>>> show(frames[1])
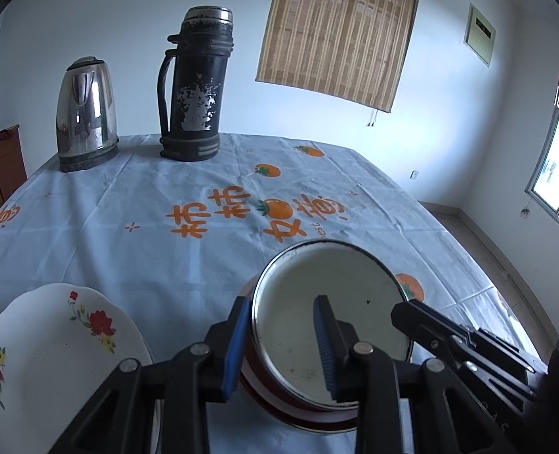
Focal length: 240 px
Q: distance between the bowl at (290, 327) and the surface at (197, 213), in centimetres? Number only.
23.6
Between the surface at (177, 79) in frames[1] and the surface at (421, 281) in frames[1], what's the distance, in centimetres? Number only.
54.3
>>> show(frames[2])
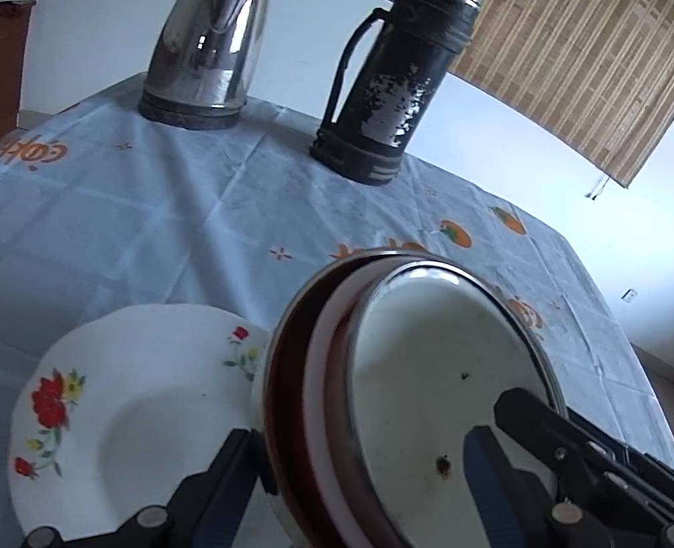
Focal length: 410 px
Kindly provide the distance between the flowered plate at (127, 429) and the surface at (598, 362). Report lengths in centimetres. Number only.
54.9
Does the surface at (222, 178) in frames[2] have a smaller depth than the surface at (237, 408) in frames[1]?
nope
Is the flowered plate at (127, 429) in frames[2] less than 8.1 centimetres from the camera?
nope
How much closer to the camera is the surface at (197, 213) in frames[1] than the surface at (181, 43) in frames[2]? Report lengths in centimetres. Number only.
13.3
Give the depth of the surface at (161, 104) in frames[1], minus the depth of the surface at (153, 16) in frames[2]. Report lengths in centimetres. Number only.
-107.5
